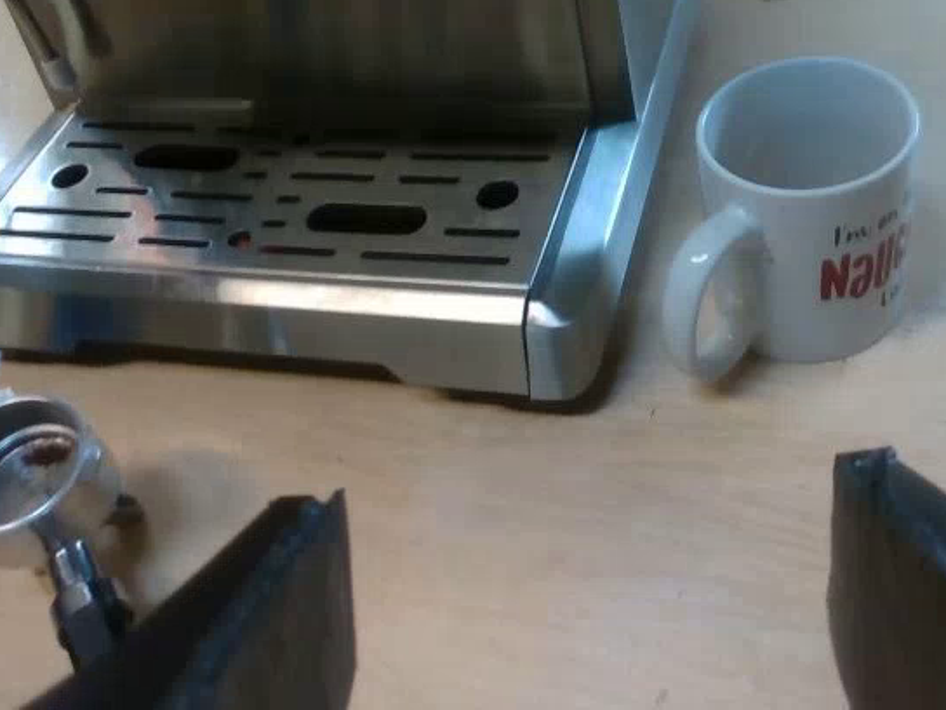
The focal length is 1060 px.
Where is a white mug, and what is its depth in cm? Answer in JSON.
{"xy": [809, 216], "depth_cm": 38.2}
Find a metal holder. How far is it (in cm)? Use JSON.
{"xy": [44, 484], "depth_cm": 41.0}
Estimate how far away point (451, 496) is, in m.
0.43
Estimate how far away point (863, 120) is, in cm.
42.7
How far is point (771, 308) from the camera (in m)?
0.42
